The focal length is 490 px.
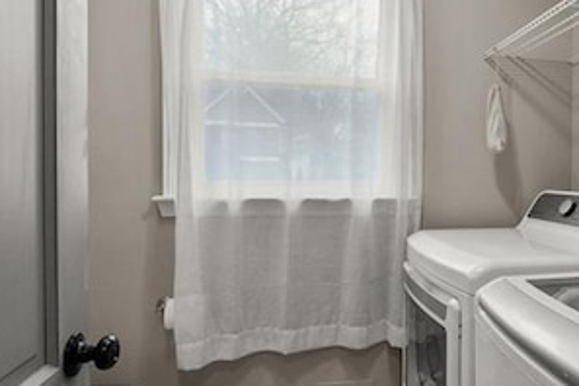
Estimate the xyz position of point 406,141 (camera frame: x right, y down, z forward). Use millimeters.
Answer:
(501, -219, 1993)

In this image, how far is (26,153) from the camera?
30.2 inches

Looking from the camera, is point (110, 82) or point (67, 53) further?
point (110, 82)

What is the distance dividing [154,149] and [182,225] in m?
0.34

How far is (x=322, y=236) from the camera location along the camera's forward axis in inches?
81.3

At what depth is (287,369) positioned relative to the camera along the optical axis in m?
2.16

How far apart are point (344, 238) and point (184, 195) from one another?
638 millimetres

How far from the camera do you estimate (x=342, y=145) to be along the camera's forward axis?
2.01 metres

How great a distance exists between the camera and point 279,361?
2157 millimetres

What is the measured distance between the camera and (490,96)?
201 cm

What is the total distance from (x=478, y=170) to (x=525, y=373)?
1.42 m

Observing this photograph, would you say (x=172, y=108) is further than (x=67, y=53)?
Yes

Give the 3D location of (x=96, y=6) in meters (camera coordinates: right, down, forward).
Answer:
(-0.71, -0.73, 2.07)

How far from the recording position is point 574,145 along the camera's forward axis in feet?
6.78

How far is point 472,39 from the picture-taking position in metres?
2.06

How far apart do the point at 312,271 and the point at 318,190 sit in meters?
0.34

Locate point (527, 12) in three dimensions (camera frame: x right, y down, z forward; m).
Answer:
(1.12, -0.85, 2.05)

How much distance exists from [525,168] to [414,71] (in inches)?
27.9

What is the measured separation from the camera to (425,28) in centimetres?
206

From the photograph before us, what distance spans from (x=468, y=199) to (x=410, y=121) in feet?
1.55
